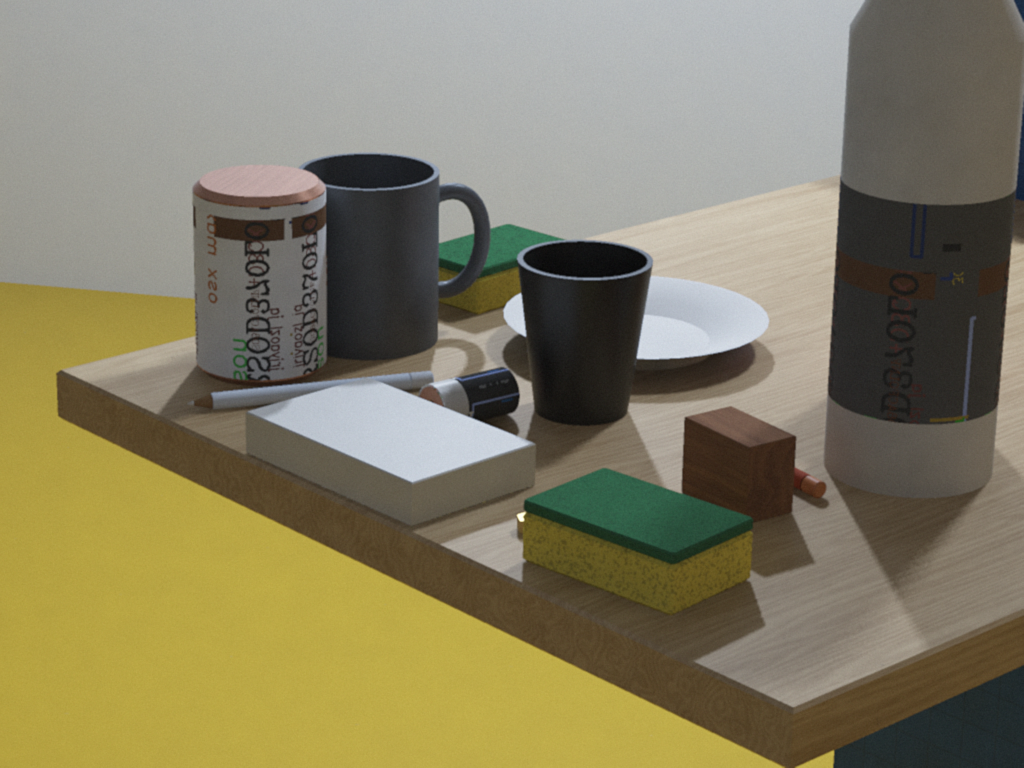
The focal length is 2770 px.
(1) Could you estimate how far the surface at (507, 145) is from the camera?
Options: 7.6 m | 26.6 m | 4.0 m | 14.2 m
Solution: 4.0 m
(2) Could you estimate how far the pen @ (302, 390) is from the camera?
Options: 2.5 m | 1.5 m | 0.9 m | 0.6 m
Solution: 1.5 m
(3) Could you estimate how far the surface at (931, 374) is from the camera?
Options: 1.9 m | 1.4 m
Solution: 1.4 m
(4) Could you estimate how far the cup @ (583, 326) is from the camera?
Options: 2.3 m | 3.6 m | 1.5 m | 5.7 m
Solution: 1.5 m
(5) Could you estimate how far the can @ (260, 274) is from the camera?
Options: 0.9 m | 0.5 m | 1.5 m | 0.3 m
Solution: 1.5 m
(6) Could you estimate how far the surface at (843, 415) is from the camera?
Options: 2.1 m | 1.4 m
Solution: 1.4 m
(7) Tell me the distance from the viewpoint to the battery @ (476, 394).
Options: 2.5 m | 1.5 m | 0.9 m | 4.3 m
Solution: 1.5 m
